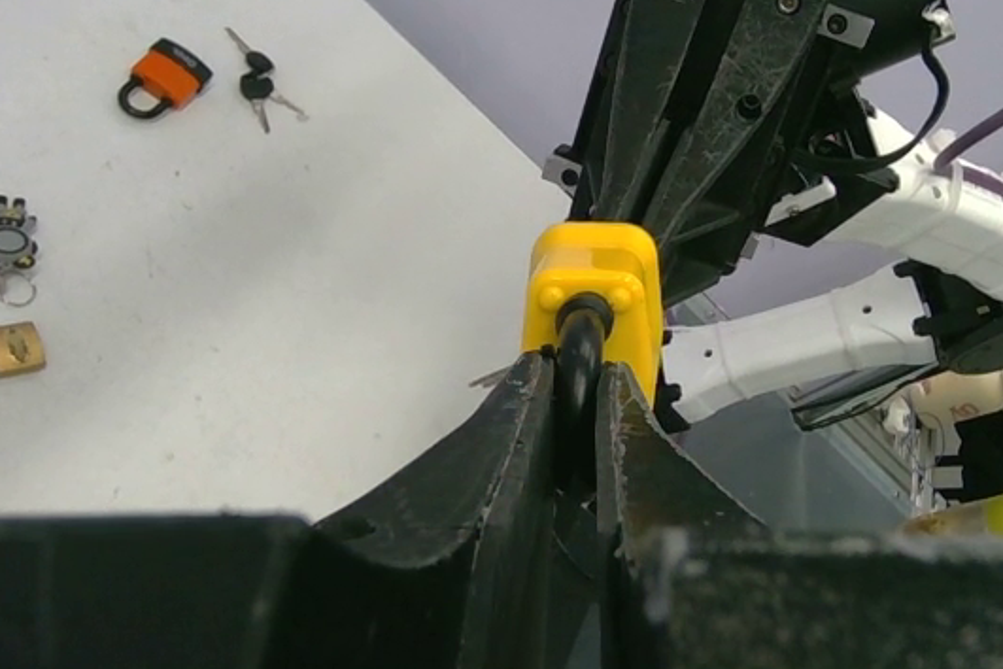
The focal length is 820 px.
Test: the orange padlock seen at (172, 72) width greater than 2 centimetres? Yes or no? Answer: Yes
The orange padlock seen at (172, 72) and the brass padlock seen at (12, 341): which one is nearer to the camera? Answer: The brass padlock
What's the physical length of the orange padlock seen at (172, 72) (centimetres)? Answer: 6.7 centimetres
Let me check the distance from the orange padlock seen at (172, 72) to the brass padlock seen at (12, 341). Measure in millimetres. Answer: 246 millimetres
